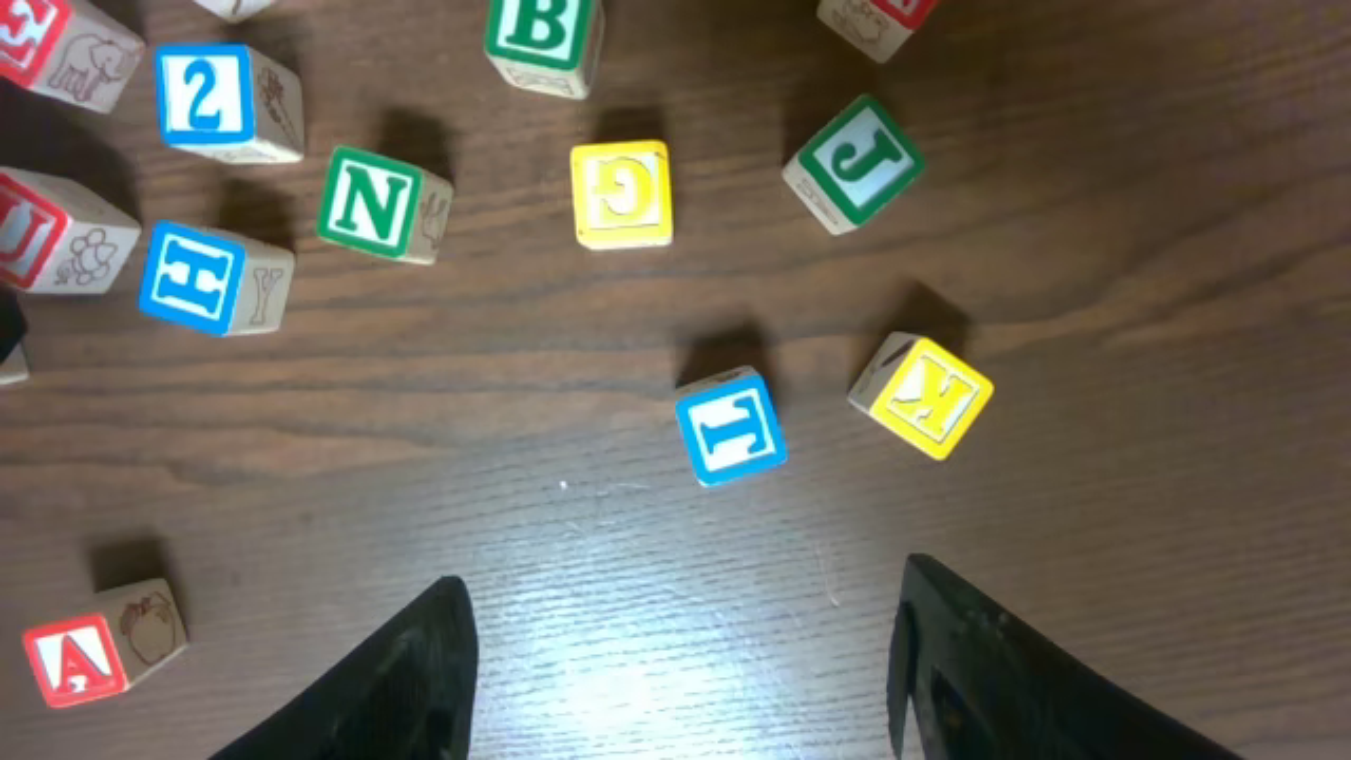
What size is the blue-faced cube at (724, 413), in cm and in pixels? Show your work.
Real span: about 3.3 cm
Endpoints: (713, 379), (745, 475)
Apparent span = sqrt((745 - 713)^2 + (475 - 379)^2) = 101 px
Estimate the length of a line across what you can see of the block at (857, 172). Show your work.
Real span: about 2.9 cm
Endpoints: (823, 132), (885, 204)
Apparent span = sqrt((885 - 823)^2 + (204 - 132)^2) = 95 px
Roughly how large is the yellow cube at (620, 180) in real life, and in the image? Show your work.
Real span: about 3.1 cm
Endpoints: (618, 144), (626, 248)
Apparent span = sqrt((626 - 618)^2 + (248 - 144)^2) = 104 px
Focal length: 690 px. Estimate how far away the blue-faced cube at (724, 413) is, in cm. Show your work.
Distance from the camera = focal length * real span / apparent span = 690 * 3.3 / 101 = 22.5 cm
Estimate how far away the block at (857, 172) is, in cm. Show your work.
Distance from the camera = focal length * real span / apparent span = 690 * 2.9 / 95 = 21.1 cm
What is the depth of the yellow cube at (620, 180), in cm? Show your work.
Distance from the camera = focal length * real span / apparent span = 690 * 3.1 / 104 = 20.6 cm
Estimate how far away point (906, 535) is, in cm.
25.5
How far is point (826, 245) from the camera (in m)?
0.244
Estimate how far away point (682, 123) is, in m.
0.239
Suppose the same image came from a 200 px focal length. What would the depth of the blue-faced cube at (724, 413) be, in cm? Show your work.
Distance from the camera = focal length * real span / apparent span = 200 * 3.3 / 101 = 6.5 cm
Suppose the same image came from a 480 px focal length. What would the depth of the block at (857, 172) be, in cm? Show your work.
Distance from the camera = focal length * real span / apparent span = 480 * 2.9 / 95 = 14.7 cm
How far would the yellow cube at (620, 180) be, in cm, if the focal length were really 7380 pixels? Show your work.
Distance from the camera = focal length * real span / apparent span = 7380 * 3.1 / 104 = 220.0 cm
